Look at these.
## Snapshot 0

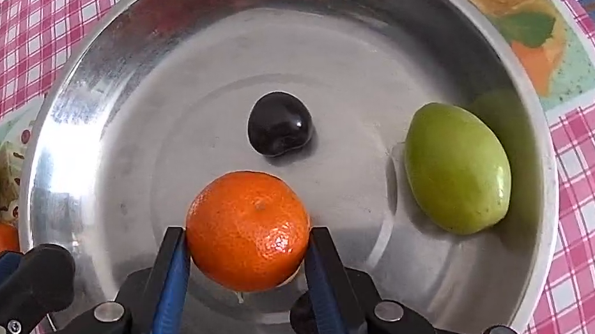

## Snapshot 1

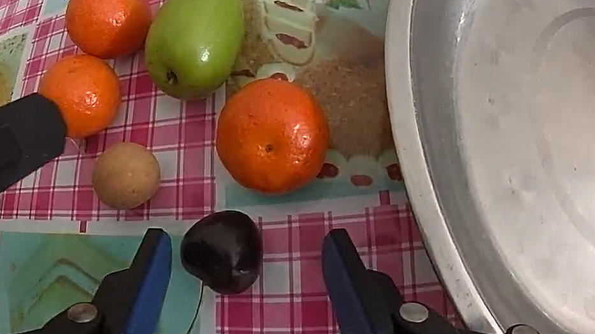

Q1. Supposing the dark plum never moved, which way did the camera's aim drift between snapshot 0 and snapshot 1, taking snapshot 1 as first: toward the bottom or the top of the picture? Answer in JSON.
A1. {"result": "the bottom"}

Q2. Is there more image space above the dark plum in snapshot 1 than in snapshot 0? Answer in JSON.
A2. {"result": "yes"}

